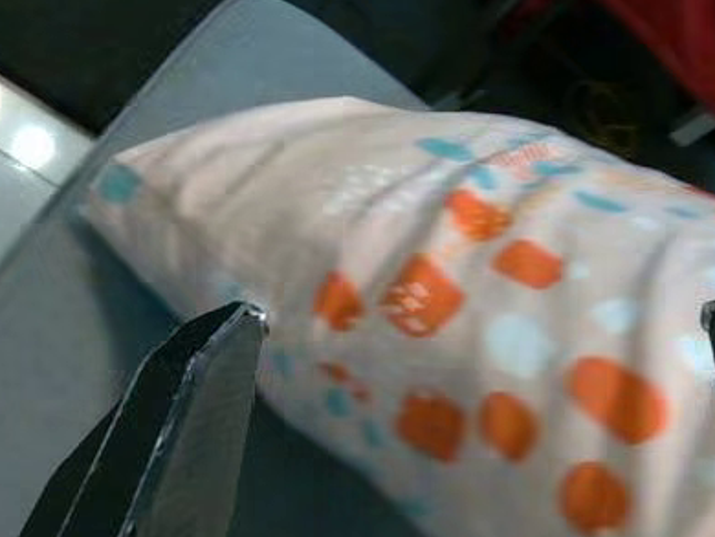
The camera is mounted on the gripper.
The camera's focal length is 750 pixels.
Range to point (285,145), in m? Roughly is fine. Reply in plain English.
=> From the lens, point (285,145) is about 0.41 meters away.
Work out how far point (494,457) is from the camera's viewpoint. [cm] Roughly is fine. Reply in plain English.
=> Seen from the camera, point (494,457) lies at a depth of 28 centimeters.
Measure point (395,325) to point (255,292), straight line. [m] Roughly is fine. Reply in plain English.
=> The straight-line distance between point (395,325) and point (255,292) is 0.08 meters.
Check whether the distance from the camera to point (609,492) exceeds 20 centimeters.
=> yes
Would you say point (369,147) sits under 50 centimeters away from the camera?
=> yes
